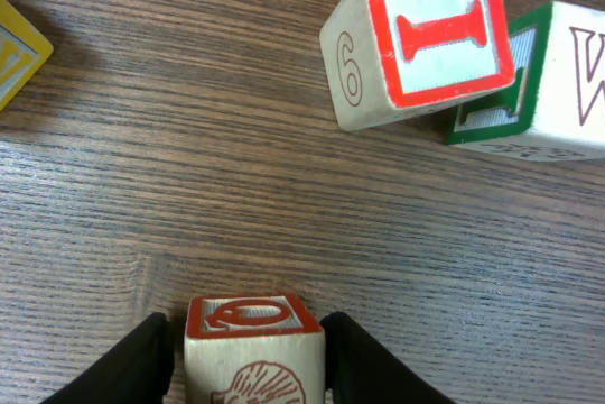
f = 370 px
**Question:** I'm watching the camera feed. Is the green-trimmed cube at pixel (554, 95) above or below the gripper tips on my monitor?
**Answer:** In the photo, the green-trimmed cube at pixel (554, 95) is above the gripper tips.

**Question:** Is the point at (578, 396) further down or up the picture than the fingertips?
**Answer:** In the picture, the point at (578, 396) appears further down.

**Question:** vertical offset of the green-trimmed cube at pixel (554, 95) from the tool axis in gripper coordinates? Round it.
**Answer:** You'd move 2 in up.

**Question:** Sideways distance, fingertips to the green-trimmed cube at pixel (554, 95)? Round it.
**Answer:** About 3 in to the right, I think.

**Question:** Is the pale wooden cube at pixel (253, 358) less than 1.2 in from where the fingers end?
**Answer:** Yes.

